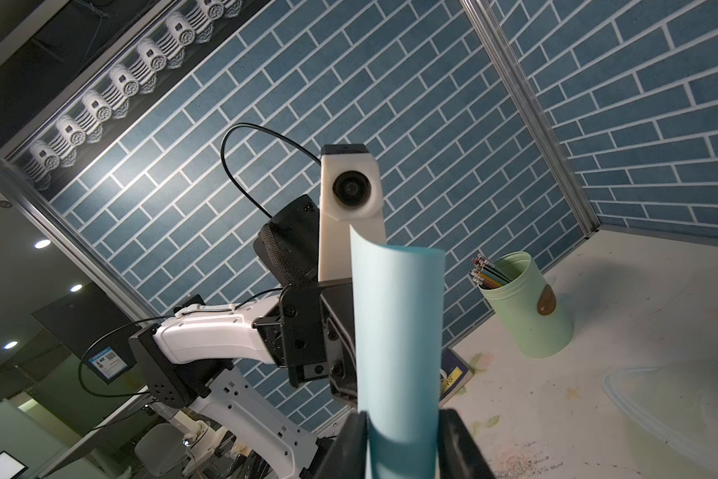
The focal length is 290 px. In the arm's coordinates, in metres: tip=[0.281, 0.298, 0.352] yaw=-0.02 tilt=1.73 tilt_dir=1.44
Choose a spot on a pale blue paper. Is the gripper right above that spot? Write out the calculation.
Pale blue paper: at (397, 470)
Where the gripper would land: (397, 421)
Gap right in the image ≈ -0.002 m
Gap up in the image ≈ -0.014 m
Image right, in the arm's axes = (cos(yaw), sin(yaw)) = (cos(-0.02), sin(-0.02)) = (1.000, -0.020)
Image up, in the arm's axes = (-sin(yaw), cos(yaw)) = (0.020, 1.000)
Move = gap right * image right + gap up * image up = -0.002 * (1.000, -0.020) + (-0.014) * (0.020, 1.000) = (-0.002, -0.014) m
Goal = tip + move = (0.281, 0.298) + (-0.002, -0.014) = (0.279, 0.284) m
Distance to move = sqrt((-0.002)^2 + (-0.014)^2) = 0.014 m
Lined up (within 0.02 m)? 0.014 < 0.02, so yes
